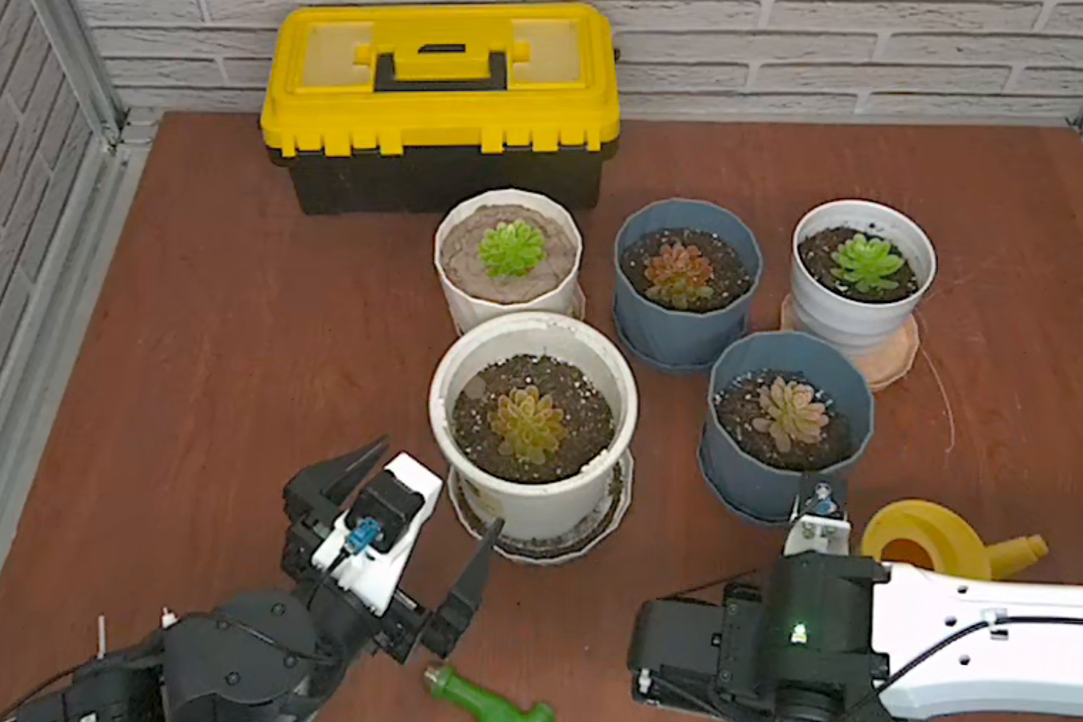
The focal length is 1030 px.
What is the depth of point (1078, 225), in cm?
114.0
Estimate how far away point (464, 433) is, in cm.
86.3
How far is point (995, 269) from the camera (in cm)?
110.3
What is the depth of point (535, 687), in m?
0.835
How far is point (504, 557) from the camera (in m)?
0.878
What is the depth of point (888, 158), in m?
1.211
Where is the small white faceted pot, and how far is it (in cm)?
(497, 252), 94.9 cm
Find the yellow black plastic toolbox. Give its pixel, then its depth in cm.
(407, 121), 101.8 cm
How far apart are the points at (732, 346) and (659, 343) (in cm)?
9.0
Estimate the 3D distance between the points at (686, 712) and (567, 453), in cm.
29.1
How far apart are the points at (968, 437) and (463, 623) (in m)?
0.575
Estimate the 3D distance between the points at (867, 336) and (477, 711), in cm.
47.7
